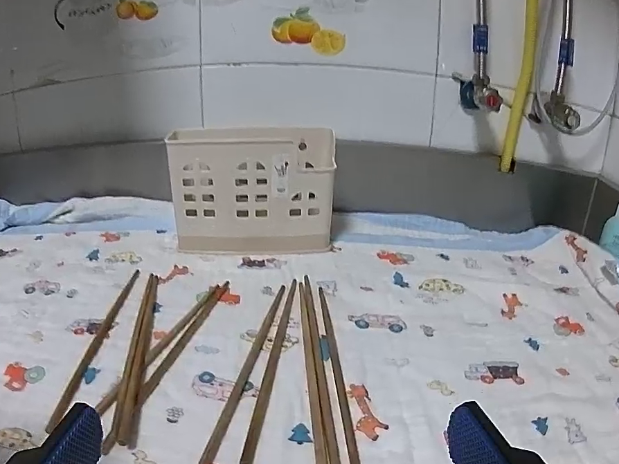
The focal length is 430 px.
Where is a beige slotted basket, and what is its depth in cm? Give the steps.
Position in the image: (246, 189)
Edges: (171, 192), (332, 189)
Size in the image = sqrt((332 - 171)^2 + (192 - 189)^2) = 161 px
Real size: about 18.9 cm
Depth = focal length * real size / size in the image = 430 * 18.9 / 161 = 50.5 cm
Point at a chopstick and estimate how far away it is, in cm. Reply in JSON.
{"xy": [281, 330], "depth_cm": 38.9}
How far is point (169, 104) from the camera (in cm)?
57.1
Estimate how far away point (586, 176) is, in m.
0.535
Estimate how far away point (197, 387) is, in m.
0.331
